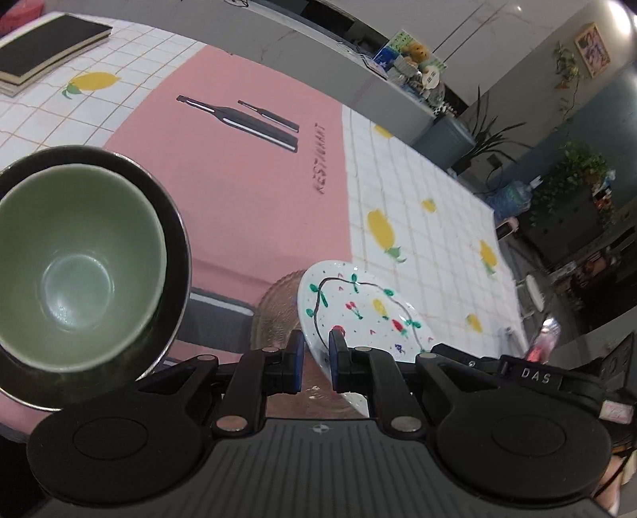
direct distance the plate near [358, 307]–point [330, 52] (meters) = 1.437
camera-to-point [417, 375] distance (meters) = 0.089
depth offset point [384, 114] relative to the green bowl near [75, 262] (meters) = 1.344
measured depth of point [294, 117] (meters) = 0.409
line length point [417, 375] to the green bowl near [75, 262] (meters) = 0.172
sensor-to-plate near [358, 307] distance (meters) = 0.192
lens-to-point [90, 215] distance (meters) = 0.117
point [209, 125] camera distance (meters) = 0.305
